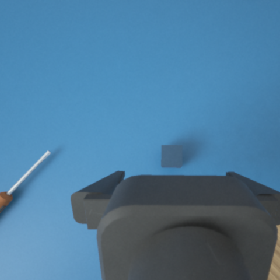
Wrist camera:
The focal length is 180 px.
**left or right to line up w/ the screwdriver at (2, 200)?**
Left

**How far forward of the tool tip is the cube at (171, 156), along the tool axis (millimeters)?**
~43 millimeters

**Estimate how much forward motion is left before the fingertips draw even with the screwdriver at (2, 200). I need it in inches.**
~1.1 inches

